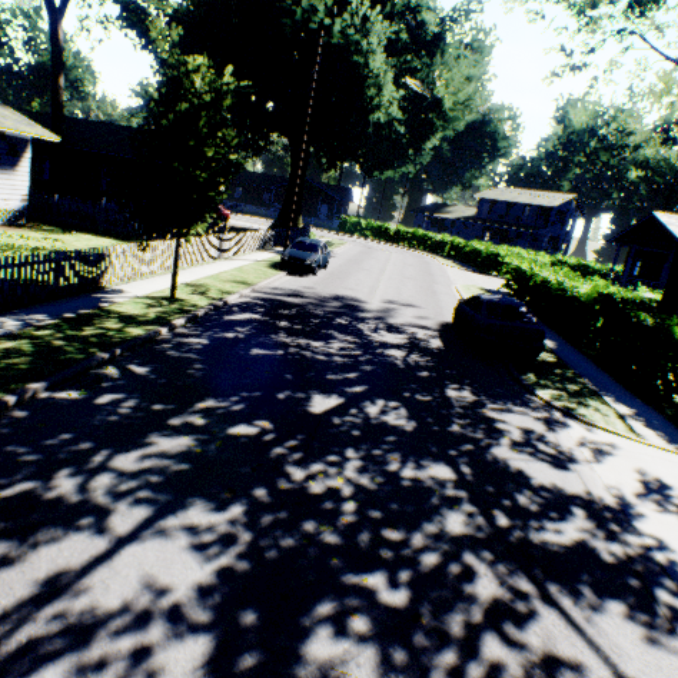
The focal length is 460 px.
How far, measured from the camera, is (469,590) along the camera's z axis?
535cm

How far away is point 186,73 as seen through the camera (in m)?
11.6

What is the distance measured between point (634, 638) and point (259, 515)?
160 inches

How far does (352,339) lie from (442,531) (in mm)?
7796

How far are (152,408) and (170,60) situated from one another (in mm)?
9575

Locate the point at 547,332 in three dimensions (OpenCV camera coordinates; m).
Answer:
(8.48, -0.38, 19.69)

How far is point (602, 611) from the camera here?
551cm

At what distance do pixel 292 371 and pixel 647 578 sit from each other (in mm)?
6610

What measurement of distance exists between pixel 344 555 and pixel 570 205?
6954 centimetres

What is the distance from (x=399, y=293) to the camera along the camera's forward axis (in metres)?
22.7

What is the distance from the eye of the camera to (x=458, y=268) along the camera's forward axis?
41.0 meters

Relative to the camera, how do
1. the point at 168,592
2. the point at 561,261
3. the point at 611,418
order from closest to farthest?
the point at 168,592 < the point at 611,418 < the point at 561,261

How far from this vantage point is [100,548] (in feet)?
15.4

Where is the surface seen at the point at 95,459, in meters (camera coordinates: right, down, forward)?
(-3.21, 1.57, 5.95)

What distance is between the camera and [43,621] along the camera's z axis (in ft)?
12.8

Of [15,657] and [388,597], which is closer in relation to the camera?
[15,657]

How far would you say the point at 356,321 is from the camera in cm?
1577

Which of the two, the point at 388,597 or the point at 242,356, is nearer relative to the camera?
the point at 388,597

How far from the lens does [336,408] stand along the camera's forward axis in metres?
8.91

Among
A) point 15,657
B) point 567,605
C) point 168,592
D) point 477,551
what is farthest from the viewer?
point 477,551

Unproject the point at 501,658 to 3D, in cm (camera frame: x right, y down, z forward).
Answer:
(145, 288, 465)

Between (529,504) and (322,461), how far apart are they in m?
3.06

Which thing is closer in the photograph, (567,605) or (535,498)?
(567,605)
